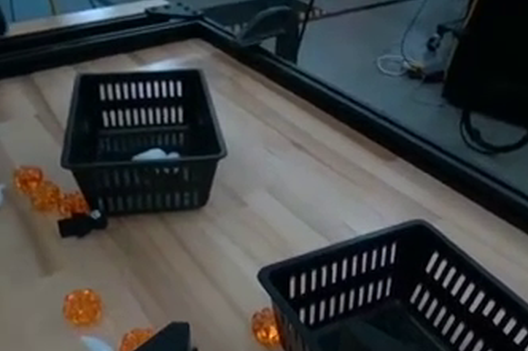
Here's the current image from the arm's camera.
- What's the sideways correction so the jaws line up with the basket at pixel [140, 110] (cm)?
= 8.0 to the left
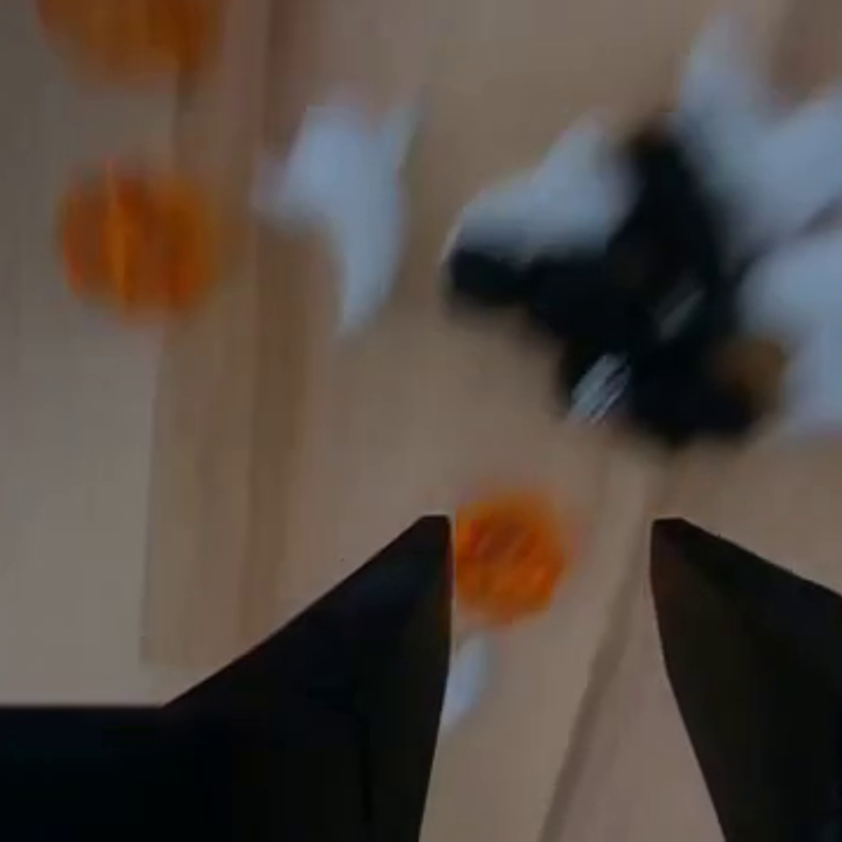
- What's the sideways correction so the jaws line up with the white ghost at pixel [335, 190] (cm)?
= 3.6 to the left
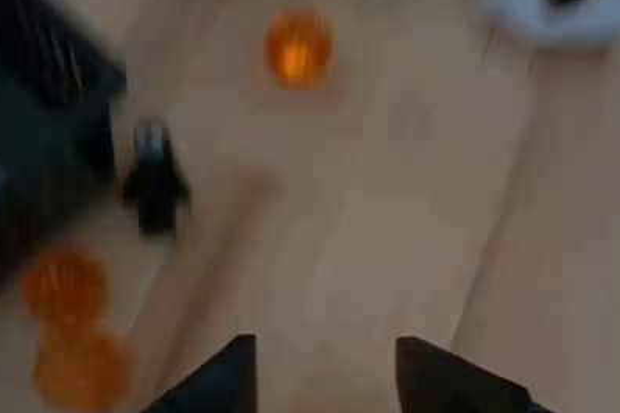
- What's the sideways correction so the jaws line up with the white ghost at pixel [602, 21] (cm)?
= 10.0 to the right
